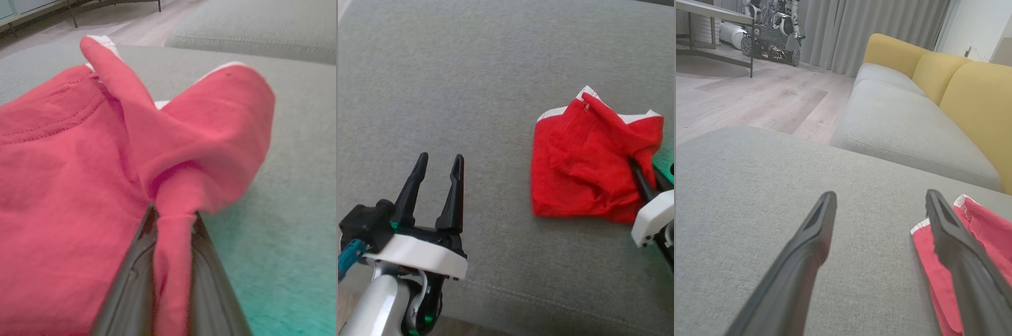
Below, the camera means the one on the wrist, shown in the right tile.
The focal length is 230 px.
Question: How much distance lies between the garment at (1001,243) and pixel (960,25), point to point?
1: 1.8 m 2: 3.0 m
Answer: 2: 3.0 m

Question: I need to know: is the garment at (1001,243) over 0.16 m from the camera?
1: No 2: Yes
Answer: 2: Yes

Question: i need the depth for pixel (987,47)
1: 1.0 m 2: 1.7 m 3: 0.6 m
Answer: 2: 1.7 m

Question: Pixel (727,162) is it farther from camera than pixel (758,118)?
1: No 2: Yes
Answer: 1: No

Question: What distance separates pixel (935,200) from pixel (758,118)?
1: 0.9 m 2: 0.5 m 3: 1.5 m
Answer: 3: 1.5 m

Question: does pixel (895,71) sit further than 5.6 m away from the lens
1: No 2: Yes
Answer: 1: No

